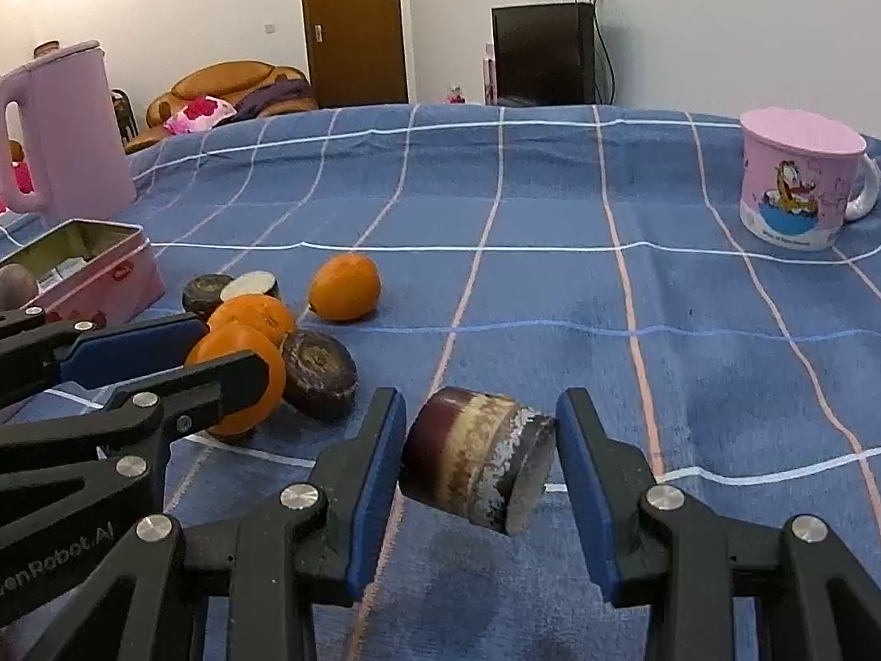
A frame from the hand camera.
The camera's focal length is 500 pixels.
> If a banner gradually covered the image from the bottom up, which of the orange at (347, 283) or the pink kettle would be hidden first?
the orange
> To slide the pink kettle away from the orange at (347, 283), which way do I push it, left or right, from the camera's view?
left
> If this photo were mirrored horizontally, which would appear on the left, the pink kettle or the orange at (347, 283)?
the orange
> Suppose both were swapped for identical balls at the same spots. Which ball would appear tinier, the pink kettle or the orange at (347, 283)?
the pink kettle
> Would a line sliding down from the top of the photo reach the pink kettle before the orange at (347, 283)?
yes
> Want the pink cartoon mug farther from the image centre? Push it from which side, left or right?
left
